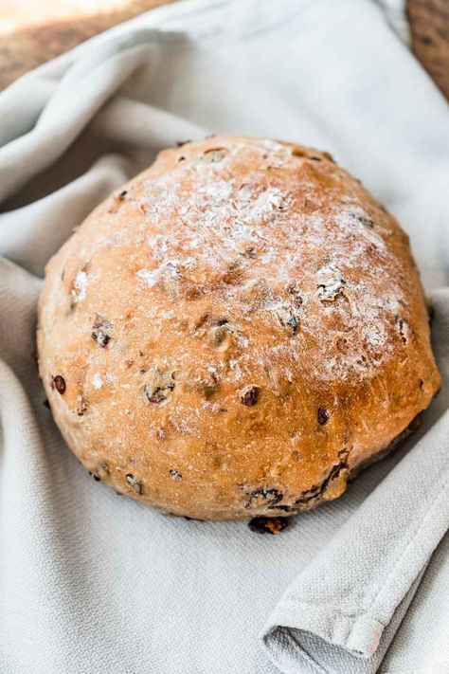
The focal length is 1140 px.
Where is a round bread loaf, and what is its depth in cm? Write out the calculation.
Position in the image: (234, 333)
Endpoints: (49, 401), (413, 267)
Apparent size = √((413 − 49)² + (401 − 267)²) = 388 px
Real size ≈ 20.5 cm
Depth = focal length × real size ÷ apparent size = 1140 × 20.5 ÷ 388 = 60.2 cm
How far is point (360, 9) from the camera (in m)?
0.79
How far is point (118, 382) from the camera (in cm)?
59.2
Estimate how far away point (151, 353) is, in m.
0.59
